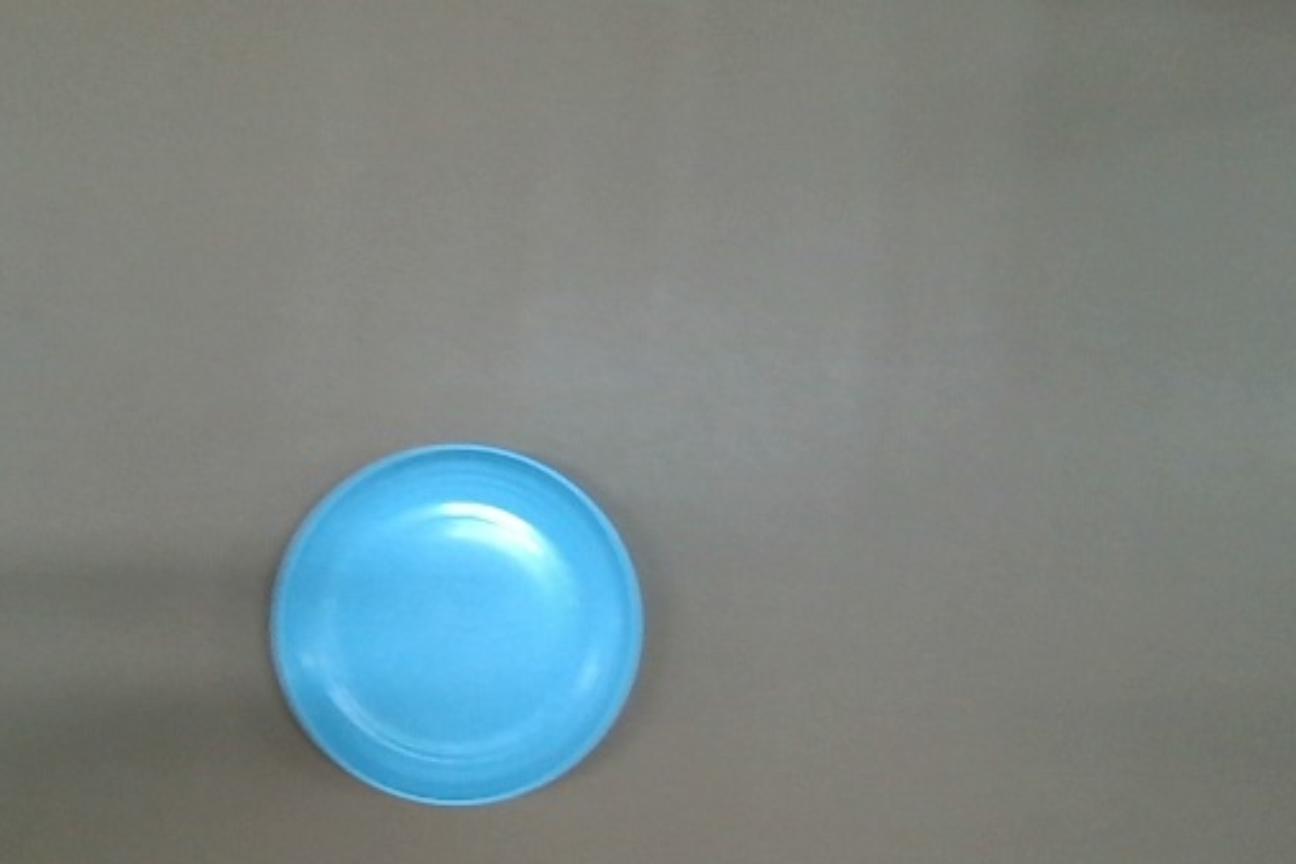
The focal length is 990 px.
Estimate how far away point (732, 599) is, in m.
0.571
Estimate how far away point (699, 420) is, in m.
0.564
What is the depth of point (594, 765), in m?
0.571
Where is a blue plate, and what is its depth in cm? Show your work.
Position in the image: (458, 609)
Endpoints: (272, 624), (640, 624)
Apparent span = 640 - 272 = 368 px
Physical span ≈ 20.0 cm
Depth = focal length * physical span / apparent span = 990 * 20.0 / 368 = 53.8 cm
